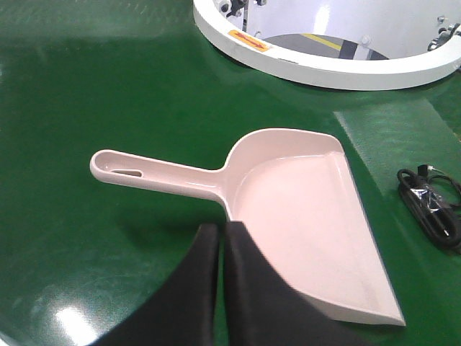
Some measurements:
Input: The handle length? (Unit: millimeters) A rough figure will do.
Output: ~120 mm
